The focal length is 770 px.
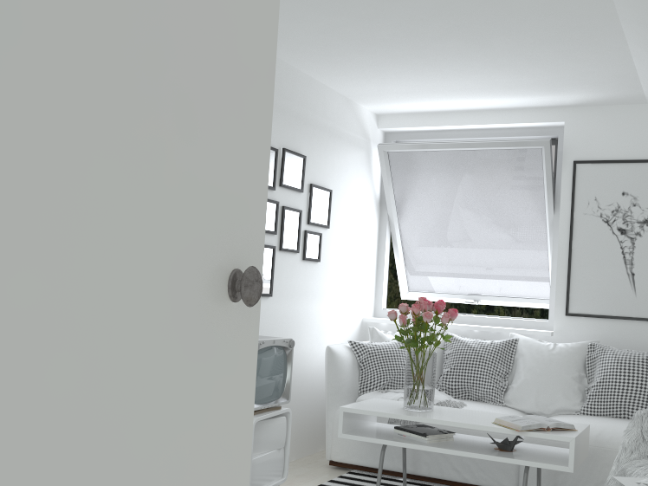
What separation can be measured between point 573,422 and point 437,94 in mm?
2340

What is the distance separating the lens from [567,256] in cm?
522

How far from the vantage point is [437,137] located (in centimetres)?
589

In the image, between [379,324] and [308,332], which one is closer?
[308,332]

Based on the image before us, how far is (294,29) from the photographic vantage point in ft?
13.6

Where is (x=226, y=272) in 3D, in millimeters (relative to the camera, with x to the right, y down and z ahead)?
(-96, 29, 764)

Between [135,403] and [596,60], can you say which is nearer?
[135,403]

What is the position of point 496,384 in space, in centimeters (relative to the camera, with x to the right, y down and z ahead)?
(110, 90, 480)

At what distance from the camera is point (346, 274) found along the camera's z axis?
5.56 m

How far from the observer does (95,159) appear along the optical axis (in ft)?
2.06

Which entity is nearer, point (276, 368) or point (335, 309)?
point (276, 368)

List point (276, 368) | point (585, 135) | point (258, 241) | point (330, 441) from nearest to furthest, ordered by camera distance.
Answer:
point (258, 241)
point (276, 368)
point (330, 441)
point (585, 135)

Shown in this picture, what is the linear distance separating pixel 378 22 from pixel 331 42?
0.44 meters

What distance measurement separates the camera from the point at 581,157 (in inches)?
206

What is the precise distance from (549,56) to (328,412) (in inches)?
98.5

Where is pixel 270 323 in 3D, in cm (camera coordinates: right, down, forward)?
(-32, 49, 466)

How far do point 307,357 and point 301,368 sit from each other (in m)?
0.11

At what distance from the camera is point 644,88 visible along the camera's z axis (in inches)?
185

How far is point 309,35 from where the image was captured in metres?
4.20

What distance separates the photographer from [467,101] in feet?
17.6

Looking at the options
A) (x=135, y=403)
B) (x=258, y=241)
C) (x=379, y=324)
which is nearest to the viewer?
(x=135, y=403)

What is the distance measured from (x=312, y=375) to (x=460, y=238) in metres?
1.64

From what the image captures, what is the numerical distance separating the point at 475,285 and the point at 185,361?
5452 mm
